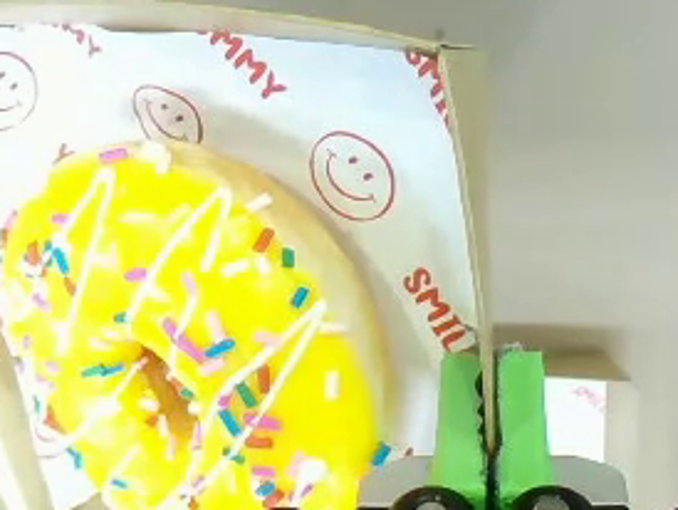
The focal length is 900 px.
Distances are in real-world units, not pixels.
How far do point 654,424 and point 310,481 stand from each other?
10.26 inches

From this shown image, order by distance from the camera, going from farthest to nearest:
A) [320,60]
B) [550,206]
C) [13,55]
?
[550,206] → [13,55] → [320,60]

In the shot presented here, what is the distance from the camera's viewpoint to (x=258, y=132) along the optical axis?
0.15 meters

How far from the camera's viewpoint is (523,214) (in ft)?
1.11

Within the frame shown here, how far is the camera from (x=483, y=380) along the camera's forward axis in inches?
5.14

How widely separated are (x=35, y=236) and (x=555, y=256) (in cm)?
22.9

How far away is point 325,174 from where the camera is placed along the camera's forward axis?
148mm

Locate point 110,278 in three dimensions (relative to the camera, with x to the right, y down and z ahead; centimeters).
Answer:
(-4.2, 0.5, 16.0)

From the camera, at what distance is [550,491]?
0.354 feet

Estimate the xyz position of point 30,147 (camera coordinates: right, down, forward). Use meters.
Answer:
(-0.060, -0.020, 0.168)

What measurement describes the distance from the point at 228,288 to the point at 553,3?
19.1cm

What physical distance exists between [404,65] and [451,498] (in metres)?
0.07

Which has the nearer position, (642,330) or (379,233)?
(379,233)

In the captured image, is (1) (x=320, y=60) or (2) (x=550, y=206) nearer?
(1) (x=320, y=60)

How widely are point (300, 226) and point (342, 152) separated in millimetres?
14

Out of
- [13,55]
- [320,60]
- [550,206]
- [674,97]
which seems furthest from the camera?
[550,206]

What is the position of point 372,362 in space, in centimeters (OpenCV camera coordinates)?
(0.6, 1.9, 15.6)

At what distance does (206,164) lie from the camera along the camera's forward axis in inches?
5.84

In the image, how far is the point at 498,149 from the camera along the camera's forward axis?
1.068 feet

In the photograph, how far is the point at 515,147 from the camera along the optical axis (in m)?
0.32

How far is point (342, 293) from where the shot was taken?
0.495 feet

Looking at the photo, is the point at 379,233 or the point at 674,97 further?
the point at 674,97
